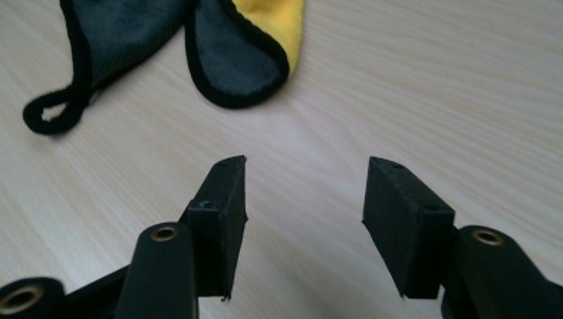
true distance point (x=299, y=38) to point (x=364, y=105) - 0.075 m.
point (x=157, y=232) depth (from camera) - 0.069 m.
distance from point (x=514, y=144) to point (x=217, y=184) - 0.182 m.
camera depth of point (x=299, y=38) - 0.232 m.
range to point (x=514, y=144) - 0.182 m.
